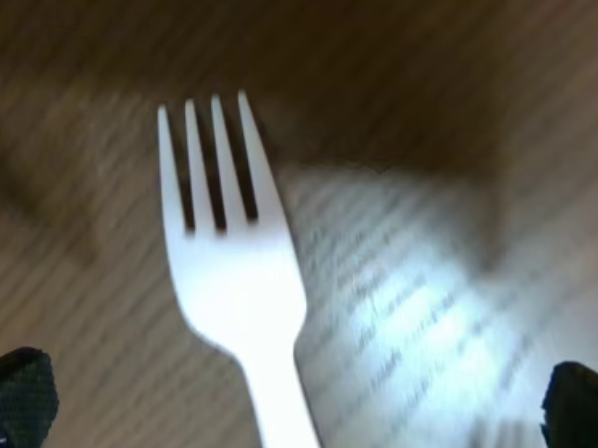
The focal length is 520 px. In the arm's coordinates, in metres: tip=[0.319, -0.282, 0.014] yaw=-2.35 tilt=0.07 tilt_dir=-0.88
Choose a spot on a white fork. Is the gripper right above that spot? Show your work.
White fork: pixel (237, 281)
Where the gripper would land: (294, 322)
Gap right in the picture ≈ -0.012 m
Gap up in the picture ≈ 0.011 m
Picture right, in the arm's axes = (cos(yaw), sin(yaw)) = (cos(-2.35), sin(-2.35)) = (-0.703, -0.711)
Picture up, in the arm's axes = (-sin(yaw), cos(yaw)) = (0.711, -0.703)
Move = gap right × picture right + gap up × picture up = -0.012 × (-0.703, -0.711) + 0.011 × (0.711, -0.703) = (0.016, 0.001) m
New position = tip + move = (0.319, -0.282) + (0.016, 0.001) = (0.335, -0.281) m
Distance to move = √(0.016² + 0.001²) = 0.016 m
Lined up (within 0.02 m)? 0.016 < 0.02, so yes
